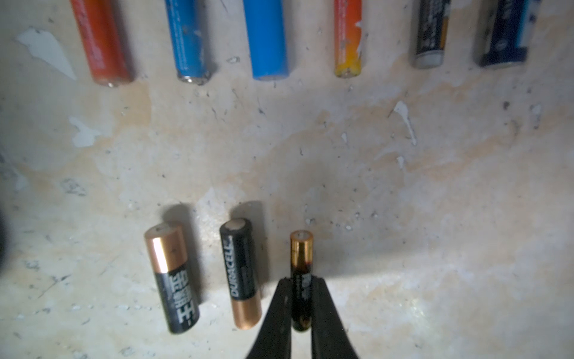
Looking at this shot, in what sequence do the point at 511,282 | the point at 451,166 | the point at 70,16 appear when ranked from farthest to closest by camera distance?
1. the point at 511,282
2. the point at 451,166
3. the point at 70,16

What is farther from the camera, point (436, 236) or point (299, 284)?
point (436, 236)

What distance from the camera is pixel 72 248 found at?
0.09 meters

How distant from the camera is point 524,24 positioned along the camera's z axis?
0.241ft

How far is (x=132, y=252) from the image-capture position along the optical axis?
9.6 centimetres

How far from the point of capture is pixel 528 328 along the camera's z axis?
0.13 m

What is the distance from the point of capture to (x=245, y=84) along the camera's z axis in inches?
3.22

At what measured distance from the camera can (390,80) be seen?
0.09 metres

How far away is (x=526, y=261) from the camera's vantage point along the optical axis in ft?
0.38

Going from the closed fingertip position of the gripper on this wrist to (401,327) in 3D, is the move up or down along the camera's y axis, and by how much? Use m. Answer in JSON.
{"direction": "down", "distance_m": 0.033}

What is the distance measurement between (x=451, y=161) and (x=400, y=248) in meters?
0.05

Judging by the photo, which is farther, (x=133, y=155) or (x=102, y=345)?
(x=102, y=345)

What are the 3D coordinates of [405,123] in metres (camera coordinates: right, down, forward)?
(0.051, -0.022, 0.091)

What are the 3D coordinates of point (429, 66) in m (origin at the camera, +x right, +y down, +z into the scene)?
(0.056, -0.042, 0.082)

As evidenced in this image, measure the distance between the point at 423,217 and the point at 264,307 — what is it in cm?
9.4

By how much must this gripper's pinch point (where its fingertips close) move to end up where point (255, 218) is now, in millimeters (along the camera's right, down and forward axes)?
(-18, -32, 1)

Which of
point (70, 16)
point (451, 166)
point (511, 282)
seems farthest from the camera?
point (511, 282)

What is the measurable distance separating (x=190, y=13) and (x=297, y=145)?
0.06 m

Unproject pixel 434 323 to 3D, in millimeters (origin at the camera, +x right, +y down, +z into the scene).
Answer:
(85, 83, 121)

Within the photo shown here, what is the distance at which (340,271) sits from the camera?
0.11 m

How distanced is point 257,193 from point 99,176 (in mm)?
68

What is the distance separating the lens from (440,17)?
7.4cm

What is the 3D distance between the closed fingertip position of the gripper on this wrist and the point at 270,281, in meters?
0.02

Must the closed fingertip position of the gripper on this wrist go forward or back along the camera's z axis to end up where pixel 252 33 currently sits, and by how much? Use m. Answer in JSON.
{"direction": "back", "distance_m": 0.026}

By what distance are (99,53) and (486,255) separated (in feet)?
0.64

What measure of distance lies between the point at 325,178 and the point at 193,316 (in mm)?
87
